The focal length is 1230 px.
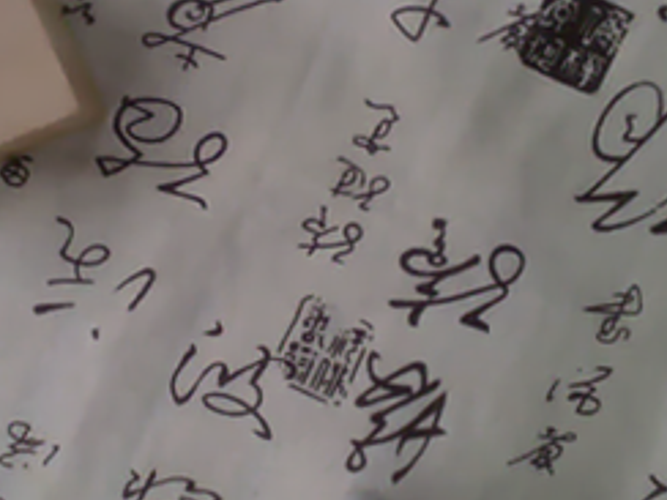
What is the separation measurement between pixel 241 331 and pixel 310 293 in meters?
0.027

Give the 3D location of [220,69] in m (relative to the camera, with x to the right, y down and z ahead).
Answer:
(-0.038, -0.061, 0.412)

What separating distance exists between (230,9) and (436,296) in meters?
0.119

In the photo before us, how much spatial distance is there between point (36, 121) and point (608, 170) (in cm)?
19.0

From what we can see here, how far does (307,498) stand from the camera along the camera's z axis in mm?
426

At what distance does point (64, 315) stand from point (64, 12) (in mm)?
103

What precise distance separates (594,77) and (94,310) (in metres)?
0.186

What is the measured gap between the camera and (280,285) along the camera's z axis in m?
0.419

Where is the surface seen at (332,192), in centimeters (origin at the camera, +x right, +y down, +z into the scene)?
(-0.1, -1.9, 41.7)

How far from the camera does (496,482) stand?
0.427 meters

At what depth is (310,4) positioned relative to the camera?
1.351 ft

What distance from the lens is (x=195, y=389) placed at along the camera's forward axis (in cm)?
42.1

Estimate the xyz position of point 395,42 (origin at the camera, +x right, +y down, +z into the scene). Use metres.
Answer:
(0.020, -0.069, 0.413)

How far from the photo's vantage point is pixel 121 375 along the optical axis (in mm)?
420

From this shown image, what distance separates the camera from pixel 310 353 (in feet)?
1.384

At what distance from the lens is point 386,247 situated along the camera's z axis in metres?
0.419

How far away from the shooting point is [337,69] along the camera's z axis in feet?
1.357
